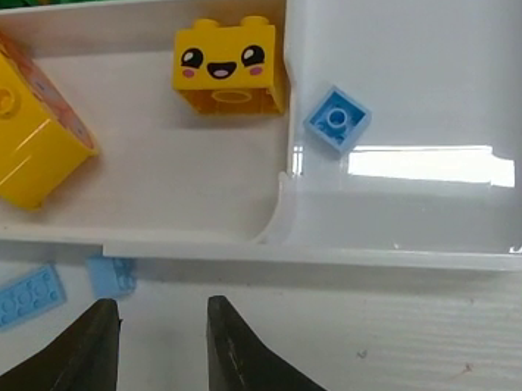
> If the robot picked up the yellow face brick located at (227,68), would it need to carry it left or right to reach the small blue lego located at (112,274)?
left
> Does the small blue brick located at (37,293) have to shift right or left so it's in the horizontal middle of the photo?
right
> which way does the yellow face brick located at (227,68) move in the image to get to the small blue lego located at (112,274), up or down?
down
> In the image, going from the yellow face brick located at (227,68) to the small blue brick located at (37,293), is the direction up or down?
down
